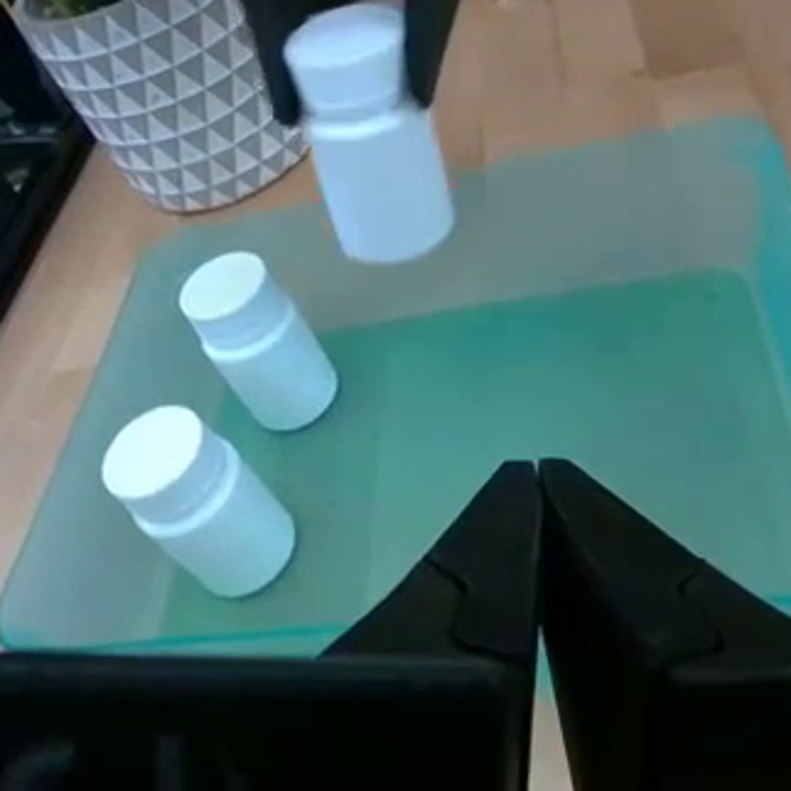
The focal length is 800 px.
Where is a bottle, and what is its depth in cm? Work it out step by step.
Pixel: (367, 121)
Opposite edges: (337, 11), (404, 259)
Span in the image = √((404 - 337)² + (259 - 11)²) = 257 px
Physical span ≈ 7.5 cm
Depth = focal length · physical span / span in the image = 800 · 7.5 / 257 = 23.3 cm
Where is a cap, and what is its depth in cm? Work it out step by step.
Pixel: (345, 45)
Opposite edges: (286, 58), (401, 58)
Span in the image = 401 - 286 = 115 px
Physical span ≈ 3.2 cm
Depth = focal length · physical span / span in the image = 800 · 3.2 / 115 = 22.3 cm
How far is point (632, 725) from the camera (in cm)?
6.4
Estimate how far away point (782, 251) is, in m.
0.267
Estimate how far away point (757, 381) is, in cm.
29.0
